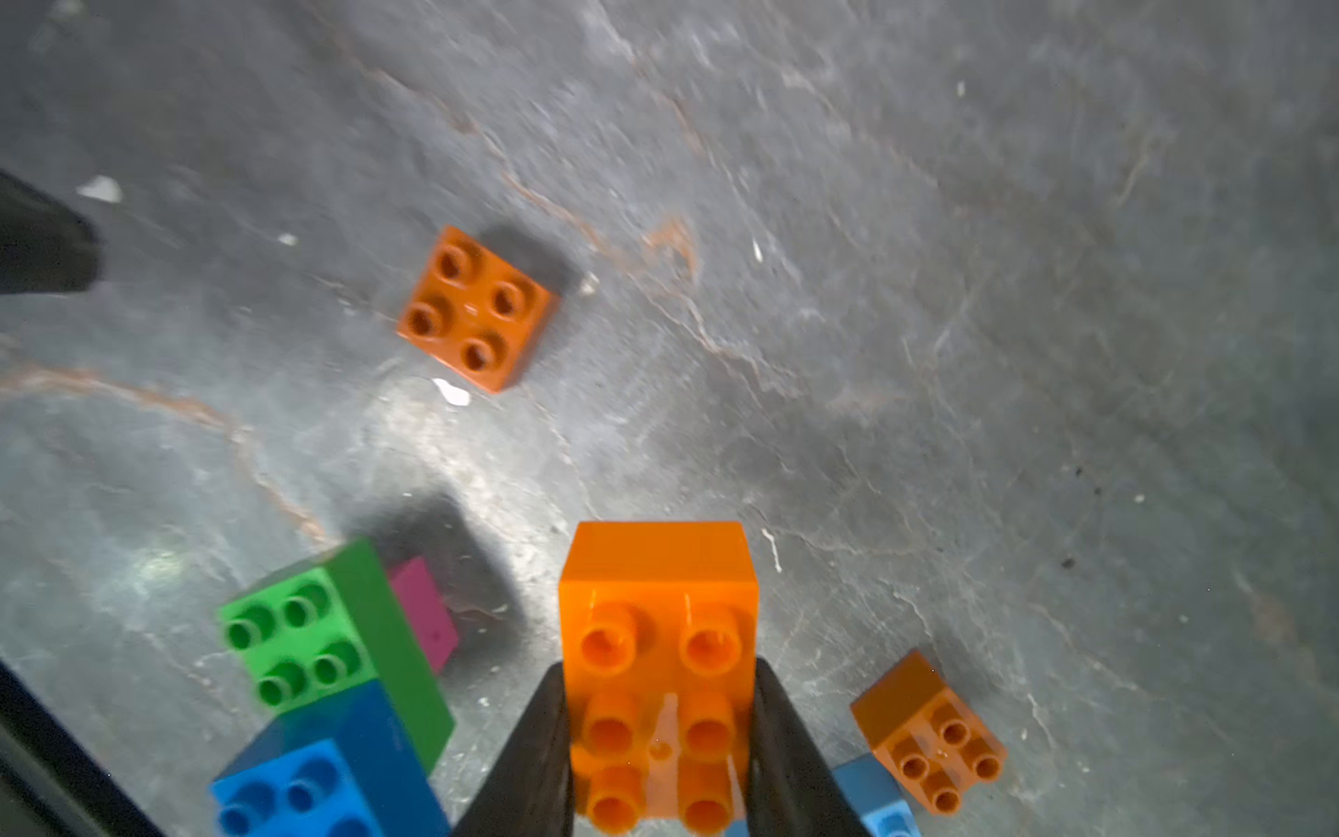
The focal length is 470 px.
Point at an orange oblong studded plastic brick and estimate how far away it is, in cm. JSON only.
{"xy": [932, 742], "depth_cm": 15.0}
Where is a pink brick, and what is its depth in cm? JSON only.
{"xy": [411, 579], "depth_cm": 15.4}
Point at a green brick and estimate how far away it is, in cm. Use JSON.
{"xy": [318, 632], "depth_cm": 12.4}
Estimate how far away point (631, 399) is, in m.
0.151
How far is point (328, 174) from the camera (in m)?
0.140
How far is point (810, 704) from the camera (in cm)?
16.9
